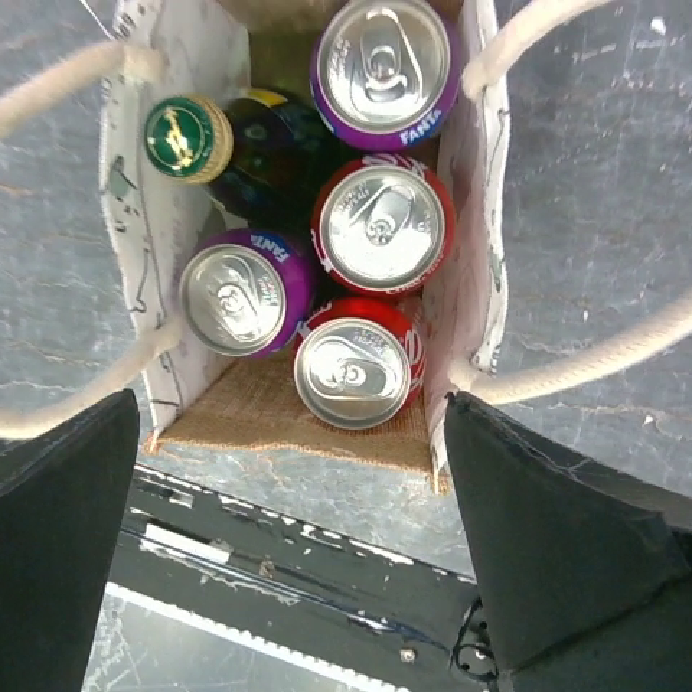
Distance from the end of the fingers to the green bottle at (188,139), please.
4 in
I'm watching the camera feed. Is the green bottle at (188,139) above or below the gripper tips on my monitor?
above
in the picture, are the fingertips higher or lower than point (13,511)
higher
